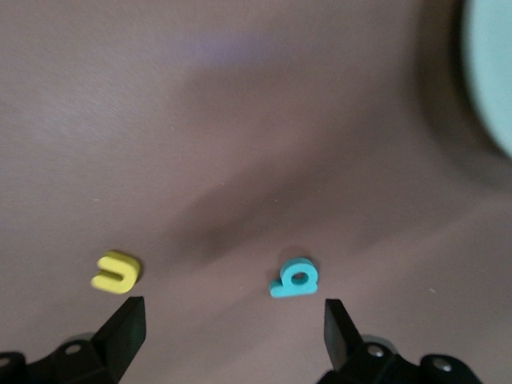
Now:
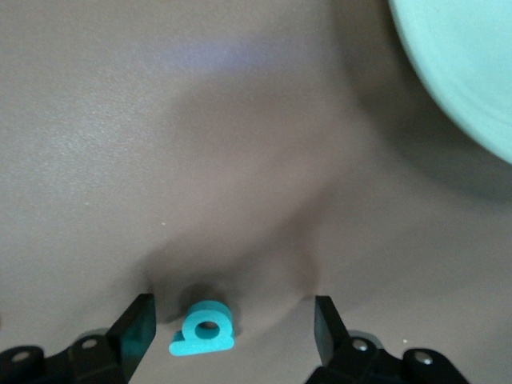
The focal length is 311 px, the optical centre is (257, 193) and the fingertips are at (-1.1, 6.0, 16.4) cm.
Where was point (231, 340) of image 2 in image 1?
[315, 286]
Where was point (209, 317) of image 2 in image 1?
[302, 269]
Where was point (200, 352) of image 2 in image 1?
[293, 294]
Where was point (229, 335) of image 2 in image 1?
[314, 282]
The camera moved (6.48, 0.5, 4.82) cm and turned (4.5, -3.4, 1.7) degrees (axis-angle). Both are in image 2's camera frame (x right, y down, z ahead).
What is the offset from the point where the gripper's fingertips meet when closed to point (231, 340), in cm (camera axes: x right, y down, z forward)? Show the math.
In image 1: (315, 286)
Lens distortion: small
With the camera's turn undone = (315, 286) rotated by (-4.5, 3.4, -1.7) degrees = (339, 313)
Shift in x = 339 - 231 = 108 px
Pixels from centre = 339 - 257 = 82 px
Depth = (focal length * move right - pixels from centre * move ahead) / shift = (311 * 6.48 - 82 * 4.82) / 108 = (2015.28 - 395.24) / 108 = 1620.04 / 108 = 15.0 cm
Right of the camera = (x - centre x) * depth / focal length = (231 - 257) * 15.0 / 311 = -1.3 cm
Down from the camera = (y - centre y) * depth / focal length = (340 - 193) * 15.0 / 311 = 7.1 cm
Offset = (right, down, depth) - fingertips = (-1.3, 7.1, 15.0) - (-1.1, 6.0, 16.4) = (-0.2, 1.1, -1.4) cm
If I closed now, would that point be between the fingertips? maybe
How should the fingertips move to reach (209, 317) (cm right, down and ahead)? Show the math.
In image 1: (302, 269)
Lens distortion: small
With the camera's turn undone = (302, 269) rotated by (-4.5, 3.4, -1.7) degrees = (325, 295)
Shift in x = 325 - 209 = 116 px
Pixels from centre = 325 - 257 = 68 px
Depth = (focal length * move right - pixels from centre * move ahead) / shift = (311 * 6.48 - 68 * 4.82) / 116 = (2015.28 - 327.76) / 116 = 1687.52 / 116 = 14.5 cm
Right of the camera = (x - centre x) * depth / focal length = (209 - 257) * 14.5 / 311 = -2.2 cm
Down from the camera = (y - centre y) * depth / focal length = (317 - 193) * 14.5 / 311 = 5.8 cm
Offset = (right, down, depth) - fingertips = (-2.2, 5.8, 14.5) - (-1.1, 6.0, 16.4) = (-1.1, -0.2, -1.9) cm
If I closed now, would that point be between the fingertips? yes
